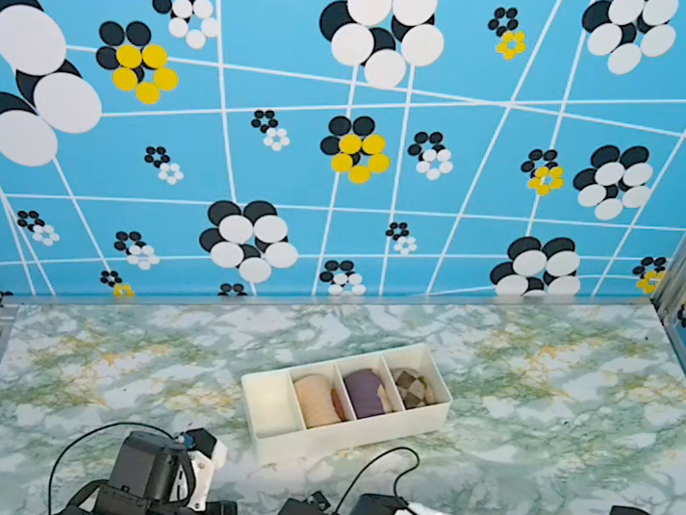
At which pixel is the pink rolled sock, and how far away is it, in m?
(319, 406), 1.017 m
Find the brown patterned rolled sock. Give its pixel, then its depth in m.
(411, 384), 1.049 m
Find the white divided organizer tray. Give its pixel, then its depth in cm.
(311, 399), 102.2 cm
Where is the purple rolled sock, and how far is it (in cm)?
(363, 385), 104.8 cm
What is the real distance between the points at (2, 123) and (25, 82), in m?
0.08
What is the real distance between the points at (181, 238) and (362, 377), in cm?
38.1
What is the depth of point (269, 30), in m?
0.92
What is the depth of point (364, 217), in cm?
114.0
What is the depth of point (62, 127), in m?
1.01
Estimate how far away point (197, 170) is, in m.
1.08
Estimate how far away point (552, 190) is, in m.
1.10
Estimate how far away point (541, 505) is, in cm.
98.1
